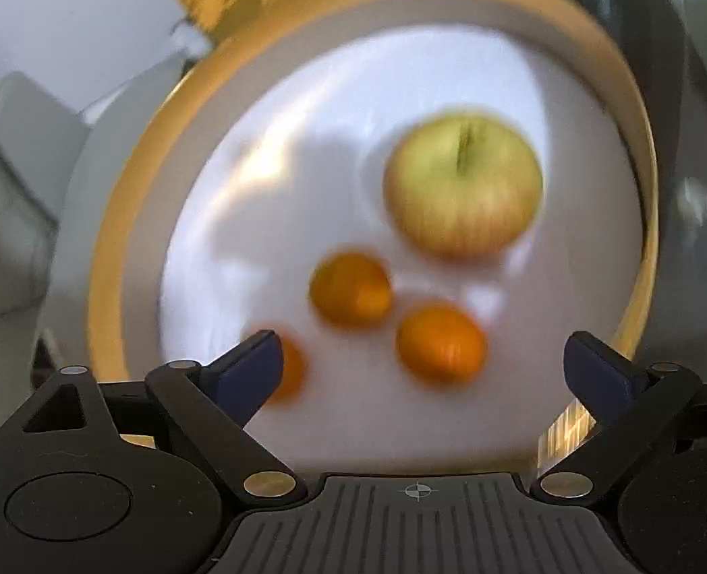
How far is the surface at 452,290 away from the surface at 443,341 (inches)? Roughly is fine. 2 in.
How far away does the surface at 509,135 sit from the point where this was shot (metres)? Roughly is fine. 0.22 m.
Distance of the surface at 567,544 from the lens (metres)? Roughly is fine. 0.05 m.
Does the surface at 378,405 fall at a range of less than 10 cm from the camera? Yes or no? No.
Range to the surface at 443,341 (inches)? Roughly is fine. 9 in.
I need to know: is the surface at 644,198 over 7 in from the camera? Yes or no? Yes.
